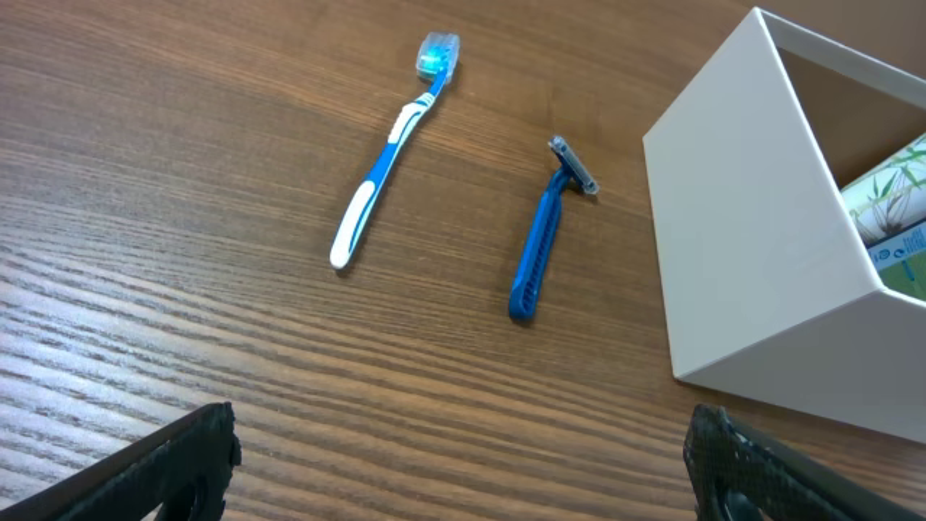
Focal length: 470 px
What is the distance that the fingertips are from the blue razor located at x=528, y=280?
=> 142 millimetres
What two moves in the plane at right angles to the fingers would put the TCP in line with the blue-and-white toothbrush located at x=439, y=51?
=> 16 millimetres to the left, then 61 millimetres up
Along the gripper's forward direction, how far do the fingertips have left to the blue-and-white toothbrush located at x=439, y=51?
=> 259 millimetres
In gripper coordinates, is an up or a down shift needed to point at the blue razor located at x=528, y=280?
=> down
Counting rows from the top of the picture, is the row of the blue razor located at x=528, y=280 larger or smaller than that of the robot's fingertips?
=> smaller
